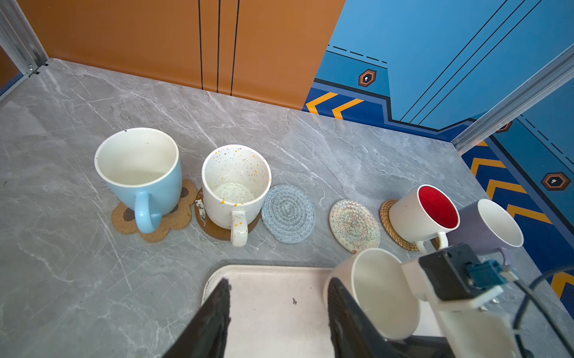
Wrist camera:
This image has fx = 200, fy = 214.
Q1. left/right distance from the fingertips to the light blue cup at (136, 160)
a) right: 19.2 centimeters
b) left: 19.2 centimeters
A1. b

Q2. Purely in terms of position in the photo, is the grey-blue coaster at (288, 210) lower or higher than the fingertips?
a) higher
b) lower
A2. a

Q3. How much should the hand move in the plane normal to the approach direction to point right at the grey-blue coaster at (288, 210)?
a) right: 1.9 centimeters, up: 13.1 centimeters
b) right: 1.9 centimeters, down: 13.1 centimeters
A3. b

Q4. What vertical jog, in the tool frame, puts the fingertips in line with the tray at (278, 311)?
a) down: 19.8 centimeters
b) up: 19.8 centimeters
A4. a

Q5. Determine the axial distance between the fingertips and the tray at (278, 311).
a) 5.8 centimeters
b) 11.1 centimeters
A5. b

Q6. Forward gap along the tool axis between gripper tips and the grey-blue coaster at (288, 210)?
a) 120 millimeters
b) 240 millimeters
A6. b

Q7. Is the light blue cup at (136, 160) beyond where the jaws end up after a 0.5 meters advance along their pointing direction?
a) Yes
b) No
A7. b

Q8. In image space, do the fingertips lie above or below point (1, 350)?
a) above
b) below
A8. a

